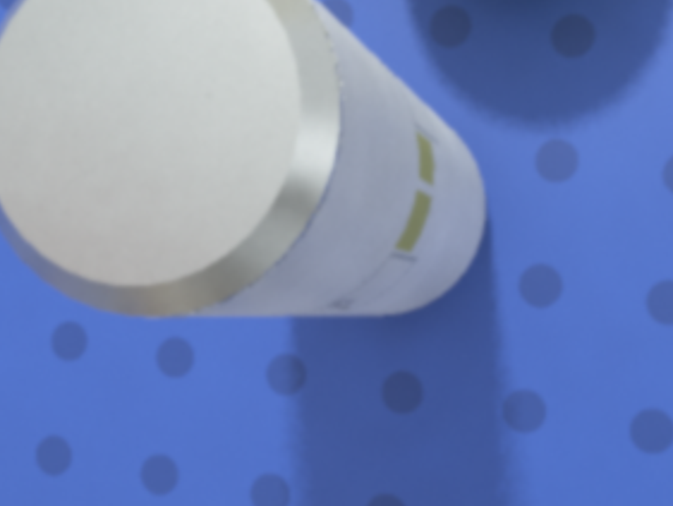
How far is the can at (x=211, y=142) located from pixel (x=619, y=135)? about 14cm
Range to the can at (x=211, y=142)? about 13cm
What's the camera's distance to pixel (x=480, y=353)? about 26cm
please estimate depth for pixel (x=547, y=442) about 25cm
